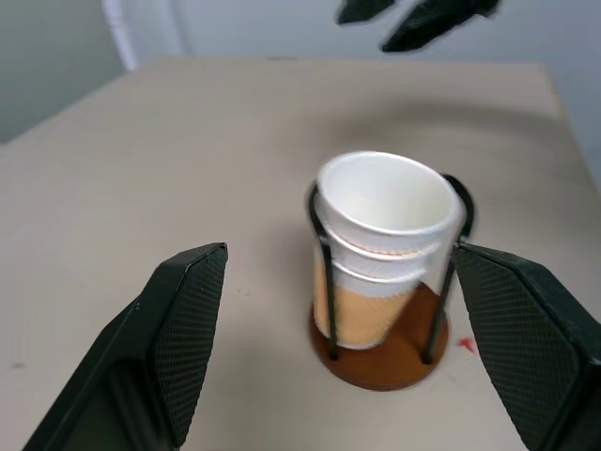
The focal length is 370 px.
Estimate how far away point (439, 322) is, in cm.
22.5
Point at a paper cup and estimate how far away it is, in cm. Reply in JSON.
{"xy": [387, 204], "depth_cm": 22.6}
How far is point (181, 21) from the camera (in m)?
0.89
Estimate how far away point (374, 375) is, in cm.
24.8
